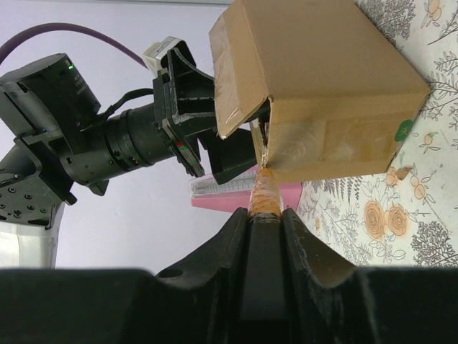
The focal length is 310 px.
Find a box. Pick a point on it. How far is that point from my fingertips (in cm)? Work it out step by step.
Where the fingertips would meet: at (265, 215), depth ≈ 14.9 cm
Box: at (307, 63), depth ≈ 22.9 cm
Forward = object depth - fingertip depth = 22.9 - 14.9 = 8.0 cm
Right of the fingertips ≈ 3.1 cm
Down from the fingertips ≈ -10.2 cm
Total distance = √(forward² + right² + down²) = √(8.0² + 3.1² + (-10.2)²) = 13.3 cm
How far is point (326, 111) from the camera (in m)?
0.218
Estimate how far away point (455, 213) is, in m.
0.212
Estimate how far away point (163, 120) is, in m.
0.261
